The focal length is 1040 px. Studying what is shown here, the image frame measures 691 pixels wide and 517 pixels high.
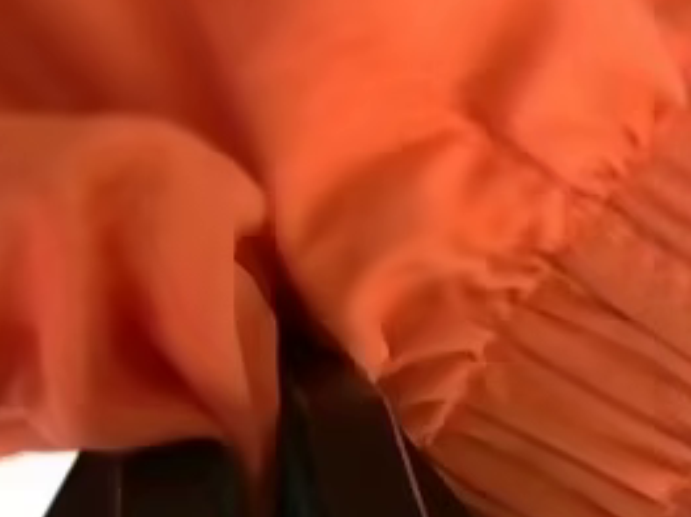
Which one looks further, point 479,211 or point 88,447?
point 479,211

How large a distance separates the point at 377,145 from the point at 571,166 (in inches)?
0.90

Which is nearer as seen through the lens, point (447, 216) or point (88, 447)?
point (88, 447)

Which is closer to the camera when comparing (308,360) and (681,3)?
(308,360)

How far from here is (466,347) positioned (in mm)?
99

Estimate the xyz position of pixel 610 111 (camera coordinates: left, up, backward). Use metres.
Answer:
(-0.024, 0.014, -0.105)

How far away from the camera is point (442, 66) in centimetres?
9.5

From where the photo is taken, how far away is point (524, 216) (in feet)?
0.330

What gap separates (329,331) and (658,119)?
0.047m

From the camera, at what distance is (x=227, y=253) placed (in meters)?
0.072

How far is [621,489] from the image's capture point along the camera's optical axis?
0.100 meters

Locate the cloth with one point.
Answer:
(177, 229)

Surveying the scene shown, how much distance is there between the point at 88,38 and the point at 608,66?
50 millimetres

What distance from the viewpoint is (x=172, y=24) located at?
3.32 inches

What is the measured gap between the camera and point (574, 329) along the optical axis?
0.102m

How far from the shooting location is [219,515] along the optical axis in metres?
0.066

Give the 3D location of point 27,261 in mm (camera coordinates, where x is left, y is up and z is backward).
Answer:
(21, 0, -68)
